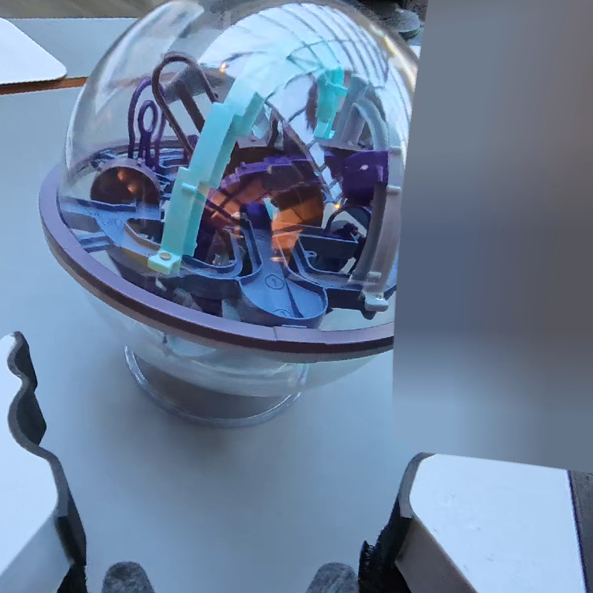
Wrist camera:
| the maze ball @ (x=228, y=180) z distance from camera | 12.9 cm |
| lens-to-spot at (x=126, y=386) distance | 20.2 cm |
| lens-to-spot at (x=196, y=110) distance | 13.5 cm |
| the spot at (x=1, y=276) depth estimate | 22.6 cm |
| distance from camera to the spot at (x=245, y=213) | 12.9 cm |
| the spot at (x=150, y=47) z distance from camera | 14.3 cm |
